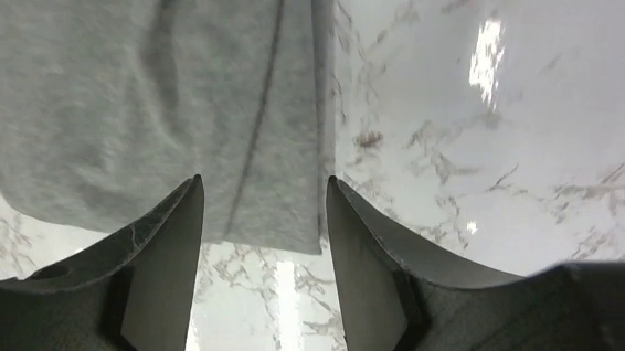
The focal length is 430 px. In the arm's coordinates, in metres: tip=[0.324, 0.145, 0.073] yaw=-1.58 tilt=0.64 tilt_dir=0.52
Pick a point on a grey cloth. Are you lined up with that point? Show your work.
Grey cloth: pixel (118, 12)
Going straight down, the gripper lands at: (306, 143)
Offset right in the image ≈ -0.082 m
Offset up in the image ≈ 0.057 m
Image right, in the arm's axes = (cos(yaw), sin(yaw)) = (cos(-1.58), sin(-1.58)) = (-0.009, -1.000)
Image up, in the arm's axes = (-sin(yaw), cos(yaw)) = (1.000, -0.009)
Move = offset right × image right + offset up × image up = -0.082 × (-0.009, -1.000) + 0.057 × (1.000, -0.009) = (0.058, 0.081) m
Goal = tip + move = (0.324, 0.145) + (0.058, 0.081) = (0.382, 0.226) m
Length of the move = √(0.058² + 0.081²) = 0.100 m
Lined up (within 0.02 m)? 0.100 ≥ 0.02, so no
